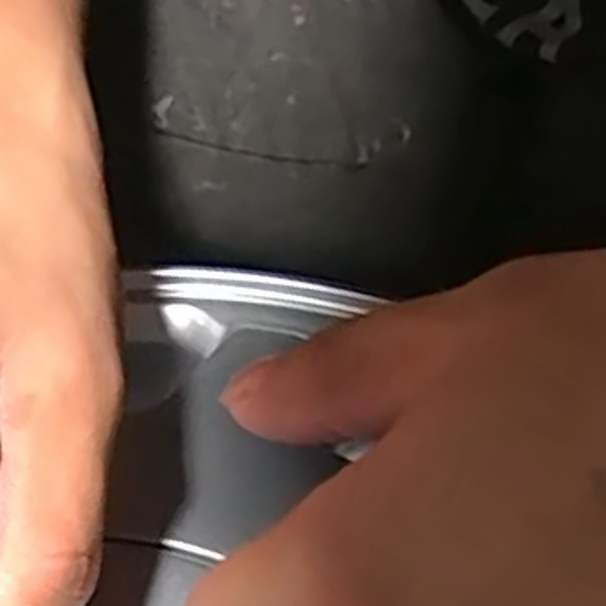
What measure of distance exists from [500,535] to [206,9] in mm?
323

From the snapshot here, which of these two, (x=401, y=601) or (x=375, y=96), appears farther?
(x=375, y=96)

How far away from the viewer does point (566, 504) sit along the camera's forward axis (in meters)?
0.120

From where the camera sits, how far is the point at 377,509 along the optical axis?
13.3 cm

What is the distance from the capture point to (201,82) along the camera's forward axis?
409 millimetres

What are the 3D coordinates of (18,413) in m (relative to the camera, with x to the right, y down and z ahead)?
(-0.054, 0.021, 0.197)

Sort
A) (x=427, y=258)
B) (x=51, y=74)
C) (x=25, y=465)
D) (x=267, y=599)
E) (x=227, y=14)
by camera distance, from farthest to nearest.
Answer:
(x=427, y=258)
(x=227, y=14)
(x=51, y=74)
(x=25, y=465)
(x=267, y=599)

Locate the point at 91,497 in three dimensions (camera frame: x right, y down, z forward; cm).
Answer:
(-4.1, 3.7, 20.0)

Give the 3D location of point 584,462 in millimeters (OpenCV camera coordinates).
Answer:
(31, 18, 119)

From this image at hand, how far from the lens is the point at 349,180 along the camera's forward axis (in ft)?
1.506

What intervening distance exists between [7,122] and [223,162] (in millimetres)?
195

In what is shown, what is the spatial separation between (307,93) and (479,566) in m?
0.325

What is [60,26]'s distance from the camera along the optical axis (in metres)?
0.264

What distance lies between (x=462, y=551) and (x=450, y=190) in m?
0.332

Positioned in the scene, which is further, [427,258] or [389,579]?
[427,258]

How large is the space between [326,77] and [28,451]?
267 mm

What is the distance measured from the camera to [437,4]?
1.429ft

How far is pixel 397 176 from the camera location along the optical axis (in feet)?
1.473

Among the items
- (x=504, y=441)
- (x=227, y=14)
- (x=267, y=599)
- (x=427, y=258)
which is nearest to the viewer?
(x=504, y=441)

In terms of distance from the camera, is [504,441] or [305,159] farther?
[305,159]

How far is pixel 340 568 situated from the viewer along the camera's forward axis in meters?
0.134

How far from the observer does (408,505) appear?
0.427 feet
